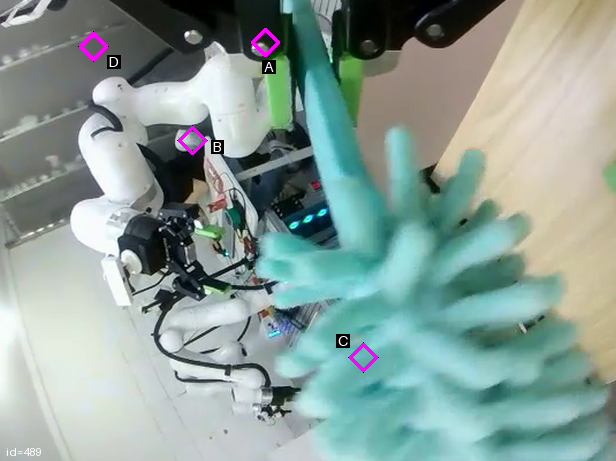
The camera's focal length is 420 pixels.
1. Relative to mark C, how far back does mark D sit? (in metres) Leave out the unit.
2.66
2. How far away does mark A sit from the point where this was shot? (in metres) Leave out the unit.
0.10
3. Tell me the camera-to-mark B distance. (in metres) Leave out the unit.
2.57
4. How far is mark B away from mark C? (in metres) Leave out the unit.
2.66
